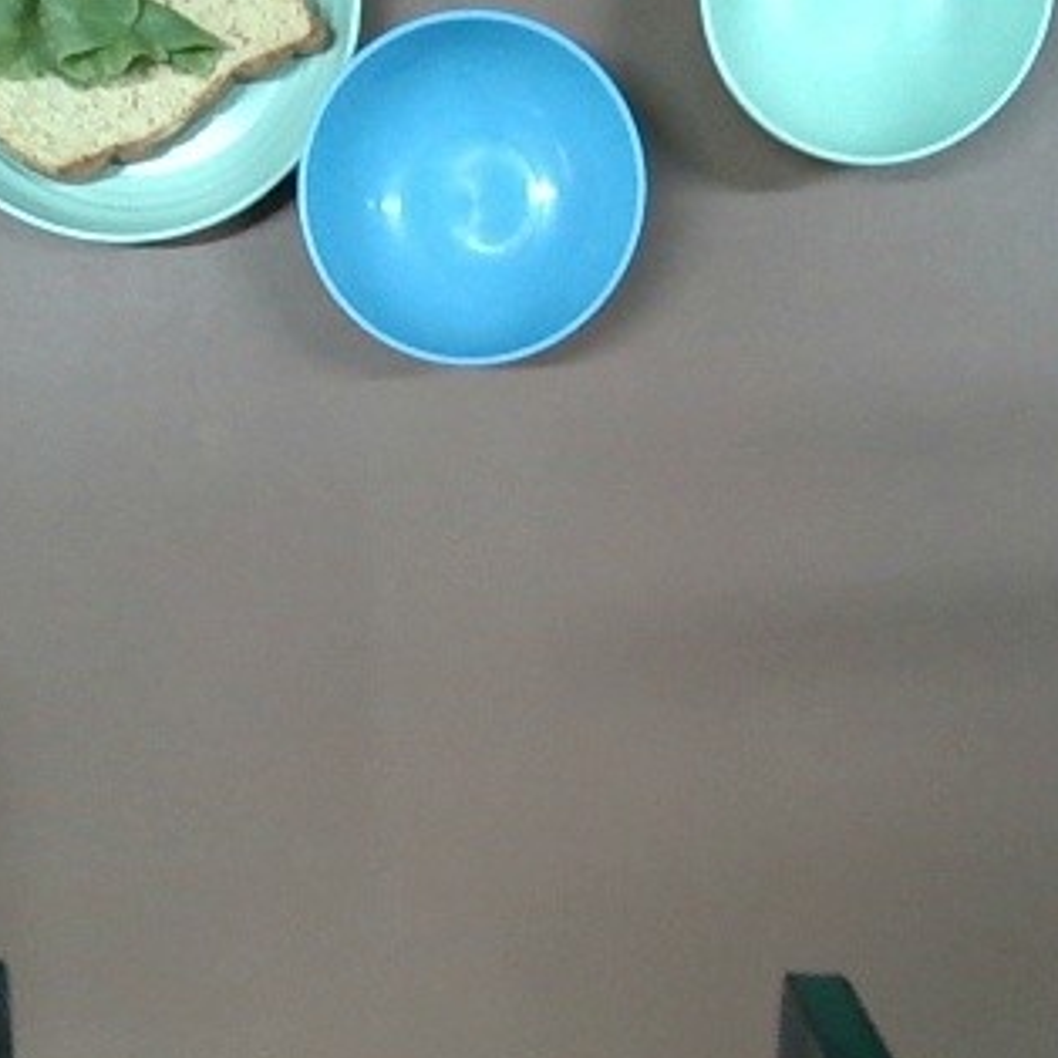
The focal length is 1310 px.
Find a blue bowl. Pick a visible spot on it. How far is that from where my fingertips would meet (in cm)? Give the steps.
Where the fingertips would meet: pixel (397, 1043), depth ≈ 16.4 cm
Blue bowl: pixel (476, 187), depth ≈ 55.7 cm
Forward = object depth − fingertip depth = 55.7 − 16.4 = 39.3 cm
Right of the fingertips ≈ 0.9 cm
Down from the fingertips ≈ -21.7 cm
Distance = √(forward² + right² + down²) = √(39.3² + 0.9² + (-21.7)²) = 44.9 cm
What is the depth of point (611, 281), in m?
0.512
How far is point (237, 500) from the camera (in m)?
0.584
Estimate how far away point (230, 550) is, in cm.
58.8
